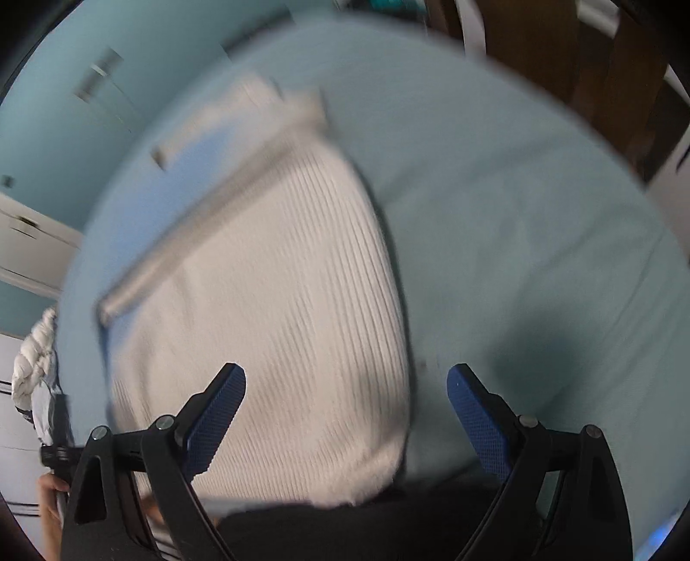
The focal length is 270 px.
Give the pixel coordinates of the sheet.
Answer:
(538,258)

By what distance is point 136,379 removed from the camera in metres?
0.259

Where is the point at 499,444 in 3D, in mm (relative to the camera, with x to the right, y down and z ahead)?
(48, 46, 61)

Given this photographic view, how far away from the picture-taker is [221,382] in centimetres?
9.2

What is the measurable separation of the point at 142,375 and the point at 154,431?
0.290 meters

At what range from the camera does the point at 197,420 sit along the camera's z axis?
0.069m

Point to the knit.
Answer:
(276, 311)

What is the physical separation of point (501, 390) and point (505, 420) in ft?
0.329

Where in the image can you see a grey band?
[202,228]

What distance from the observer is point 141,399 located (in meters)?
0.251

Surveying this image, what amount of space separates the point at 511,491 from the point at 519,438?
0.079 feet

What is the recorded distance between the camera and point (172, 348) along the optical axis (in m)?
0.251

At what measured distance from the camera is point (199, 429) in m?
0.068

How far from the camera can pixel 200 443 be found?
0.220 feet

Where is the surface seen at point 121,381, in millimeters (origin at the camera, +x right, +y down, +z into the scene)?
(-308, 125, 262)

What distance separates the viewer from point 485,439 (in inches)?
2.77
